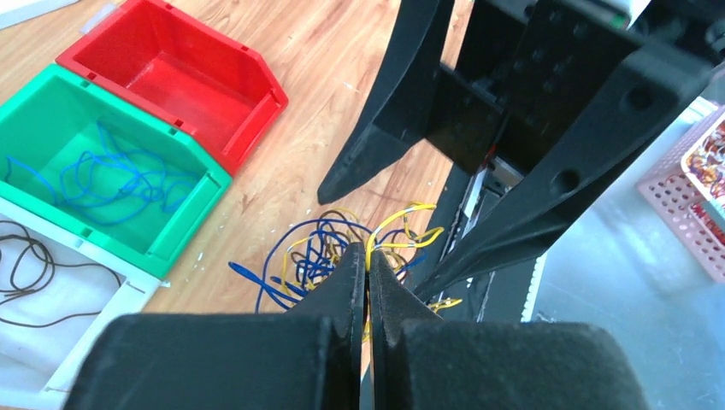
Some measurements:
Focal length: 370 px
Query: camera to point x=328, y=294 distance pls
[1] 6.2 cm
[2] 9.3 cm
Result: [2] 9.3 cm
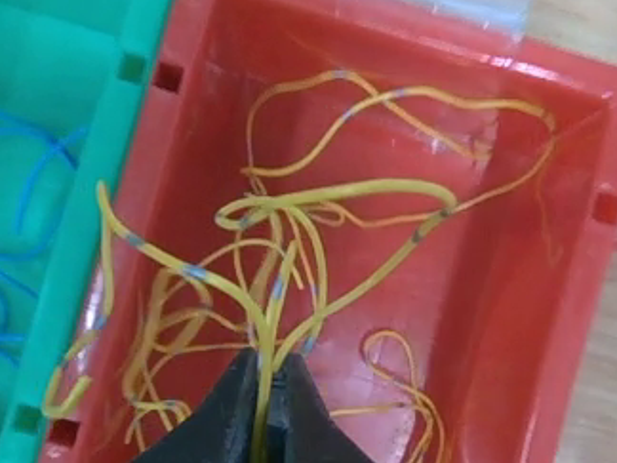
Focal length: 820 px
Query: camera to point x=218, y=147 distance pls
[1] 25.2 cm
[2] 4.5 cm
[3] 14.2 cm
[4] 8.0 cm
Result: [1] 25.2 cm
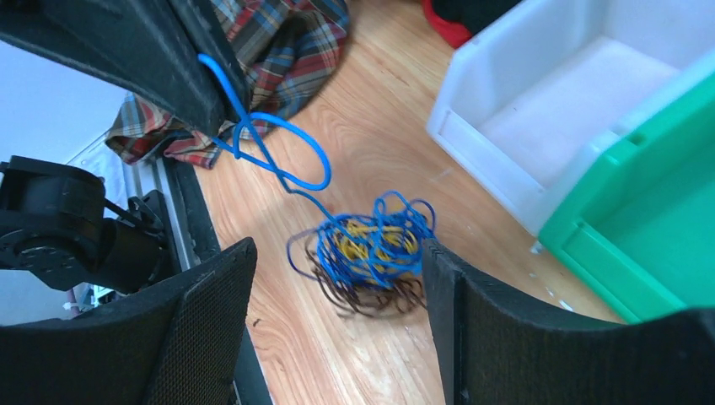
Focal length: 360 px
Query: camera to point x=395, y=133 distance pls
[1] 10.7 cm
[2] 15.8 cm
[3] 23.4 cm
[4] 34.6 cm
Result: [4] 34.6 cm
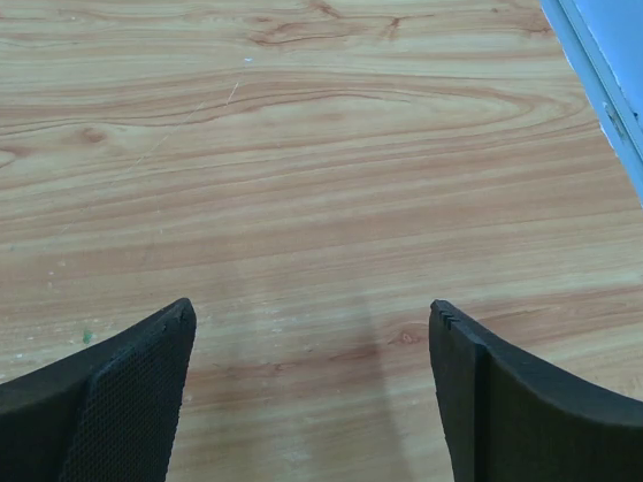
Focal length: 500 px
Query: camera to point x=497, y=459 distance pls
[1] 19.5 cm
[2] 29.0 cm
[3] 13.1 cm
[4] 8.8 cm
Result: [4] 8.8 cm
